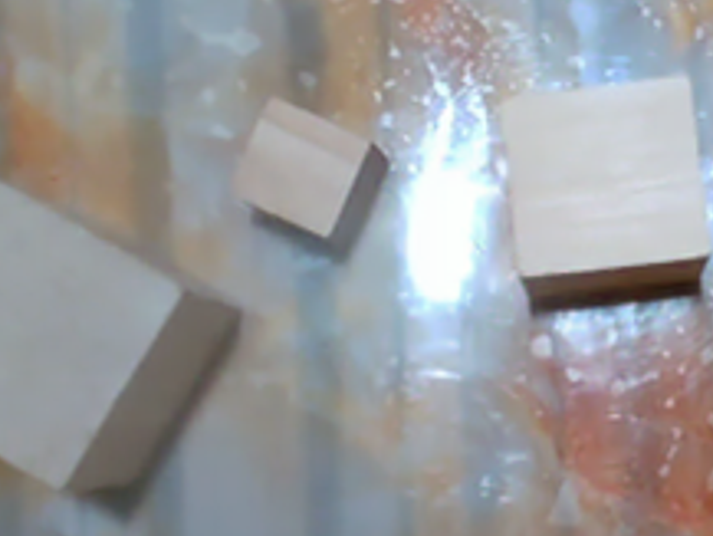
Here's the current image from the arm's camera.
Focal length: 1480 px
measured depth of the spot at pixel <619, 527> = 0.419 m
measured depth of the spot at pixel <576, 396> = 0.426 m
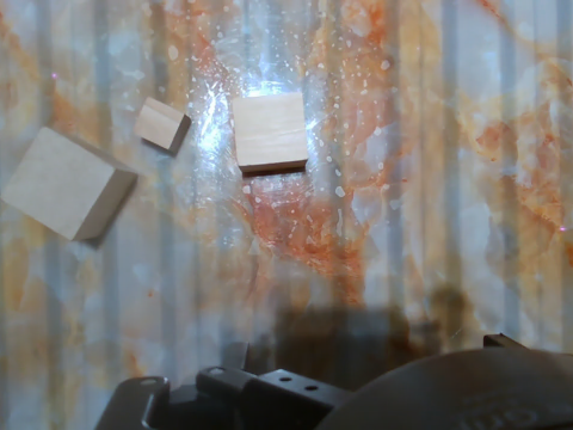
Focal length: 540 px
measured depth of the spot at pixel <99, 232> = 0.417 m
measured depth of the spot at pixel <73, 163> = 0.363 m
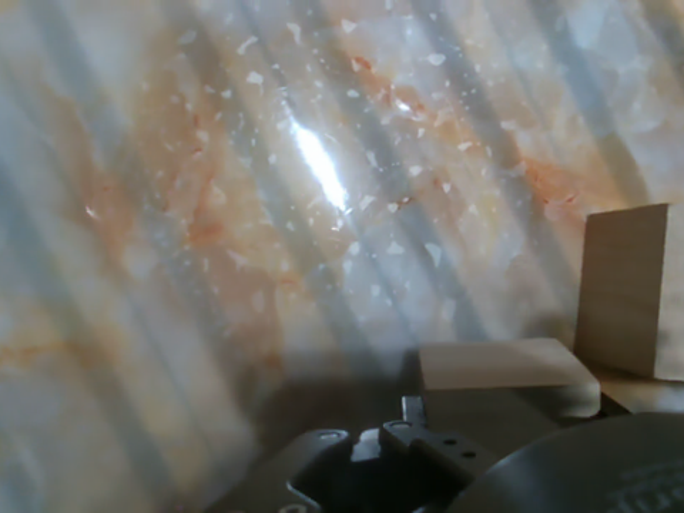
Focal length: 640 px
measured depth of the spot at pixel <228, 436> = 0.258 m
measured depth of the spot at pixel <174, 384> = 0.258 m
